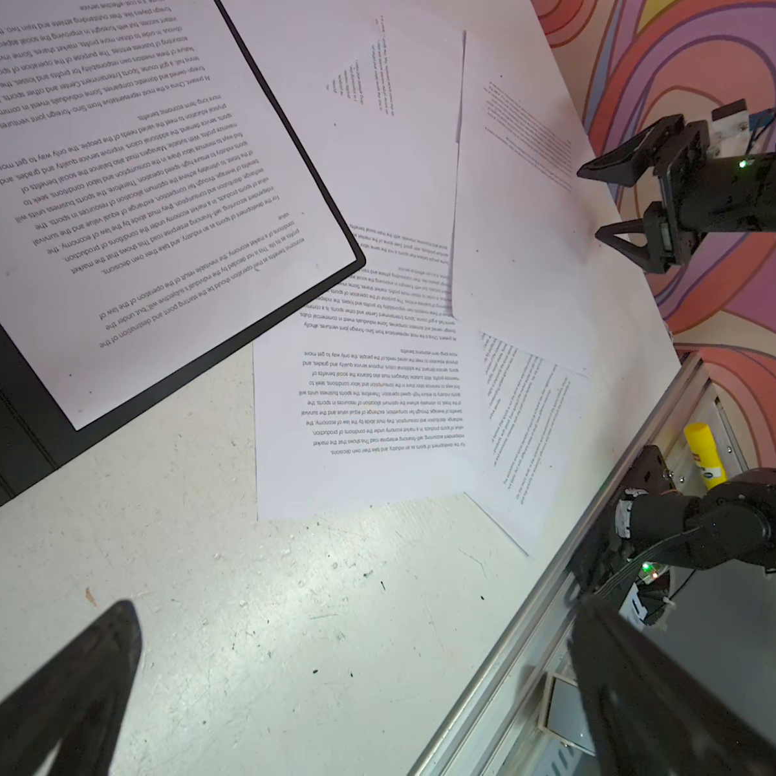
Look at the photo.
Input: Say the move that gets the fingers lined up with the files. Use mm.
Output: left: 137mm and up: 62mm
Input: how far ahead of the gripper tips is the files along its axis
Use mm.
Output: 201mm
